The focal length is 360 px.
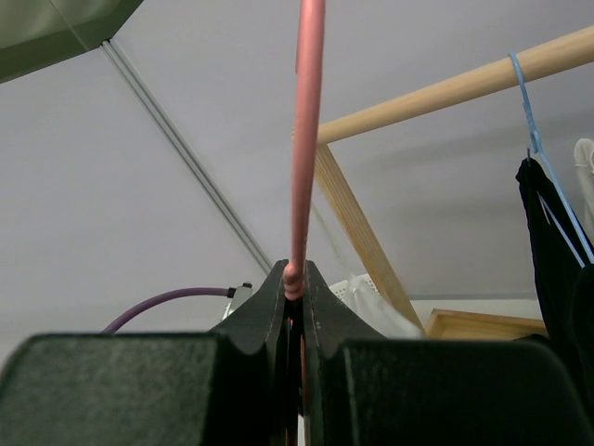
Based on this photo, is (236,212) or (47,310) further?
(236,212)

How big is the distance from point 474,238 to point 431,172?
184mm

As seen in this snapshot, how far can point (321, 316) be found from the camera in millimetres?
89

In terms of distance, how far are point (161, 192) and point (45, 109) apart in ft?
1.034

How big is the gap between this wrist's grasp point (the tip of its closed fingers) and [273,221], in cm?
94.1

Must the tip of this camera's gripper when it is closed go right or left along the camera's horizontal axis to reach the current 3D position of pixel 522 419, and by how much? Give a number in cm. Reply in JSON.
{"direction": "right", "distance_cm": 1.9}

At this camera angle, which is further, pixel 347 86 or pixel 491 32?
pixel 347 86

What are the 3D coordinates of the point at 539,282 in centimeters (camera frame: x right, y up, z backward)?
(34.5, -7.9, -51.3)

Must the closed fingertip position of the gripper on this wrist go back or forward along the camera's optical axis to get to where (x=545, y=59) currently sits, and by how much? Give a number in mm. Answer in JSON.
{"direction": "forward", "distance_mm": 160}

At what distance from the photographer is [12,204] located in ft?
2.436

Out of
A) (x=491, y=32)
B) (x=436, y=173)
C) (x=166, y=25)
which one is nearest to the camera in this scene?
(x=491, y=32)

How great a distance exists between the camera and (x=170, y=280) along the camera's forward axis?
0.972 metres

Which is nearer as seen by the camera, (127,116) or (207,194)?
(127,116)

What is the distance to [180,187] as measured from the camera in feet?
3.395

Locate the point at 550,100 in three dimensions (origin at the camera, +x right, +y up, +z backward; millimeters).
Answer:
(405, 203, -575)

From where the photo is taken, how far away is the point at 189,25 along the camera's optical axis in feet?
2.650

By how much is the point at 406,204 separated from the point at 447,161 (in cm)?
14.5

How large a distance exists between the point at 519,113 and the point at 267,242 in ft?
2.526

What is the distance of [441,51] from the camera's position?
1.984ft

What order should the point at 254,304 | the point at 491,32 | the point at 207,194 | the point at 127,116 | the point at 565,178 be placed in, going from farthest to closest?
the point at 207,194 → the point at 127,116 → the point at 565,178 → the point at 491,32 → the point at 254,304

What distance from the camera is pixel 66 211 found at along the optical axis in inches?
32.04

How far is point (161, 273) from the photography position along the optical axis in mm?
955

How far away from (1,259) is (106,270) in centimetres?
19.9

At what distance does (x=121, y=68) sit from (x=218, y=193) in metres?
0.419

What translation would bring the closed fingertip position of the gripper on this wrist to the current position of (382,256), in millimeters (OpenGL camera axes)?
(152, -35, -496)

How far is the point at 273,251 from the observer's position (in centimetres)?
118.0

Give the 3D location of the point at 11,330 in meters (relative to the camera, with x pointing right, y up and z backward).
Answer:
(-0.568, -0.203, -0.710)
